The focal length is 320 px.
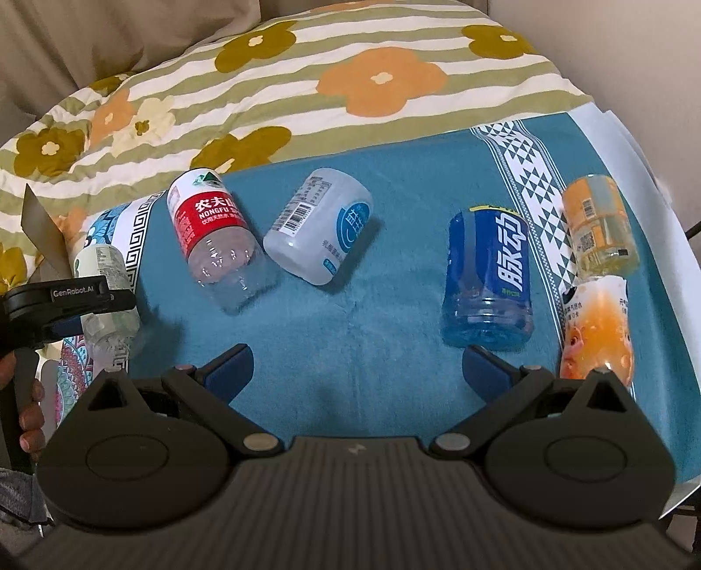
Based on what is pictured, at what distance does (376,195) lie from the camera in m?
0.297

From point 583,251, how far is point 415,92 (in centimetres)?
55.0

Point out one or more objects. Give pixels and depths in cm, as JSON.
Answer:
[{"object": "blue-labelled cup", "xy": [491, 281], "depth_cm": 18.7}]

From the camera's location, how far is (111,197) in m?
0.641

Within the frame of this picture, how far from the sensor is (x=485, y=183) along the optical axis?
11.37 inches

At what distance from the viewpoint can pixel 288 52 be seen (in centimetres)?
74.1

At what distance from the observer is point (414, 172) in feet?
0.995

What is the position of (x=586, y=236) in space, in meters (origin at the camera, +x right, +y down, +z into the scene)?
(0.182, -0.026, 0.210)

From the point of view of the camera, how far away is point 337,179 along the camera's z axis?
9.24 inches

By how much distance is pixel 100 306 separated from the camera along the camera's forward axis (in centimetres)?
18.2

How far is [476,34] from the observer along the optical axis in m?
0.703

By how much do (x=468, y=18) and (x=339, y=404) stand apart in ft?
3.679

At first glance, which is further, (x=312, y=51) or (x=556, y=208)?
(x=312, y=51)

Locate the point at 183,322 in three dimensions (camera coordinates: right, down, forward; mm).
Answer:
(-158, 49, 271)

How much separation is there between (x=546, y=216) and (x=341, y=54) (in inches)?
27.60

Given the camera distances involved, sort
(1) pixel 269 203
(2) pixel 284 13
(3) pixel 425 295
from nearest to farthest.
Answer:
(3) pixel 425 295 < (1) pixel 269 203 < (2) pixel 284 13

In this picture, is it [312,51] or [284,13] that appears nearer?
[312,51]

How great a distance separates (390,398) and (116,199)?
782 millimetres
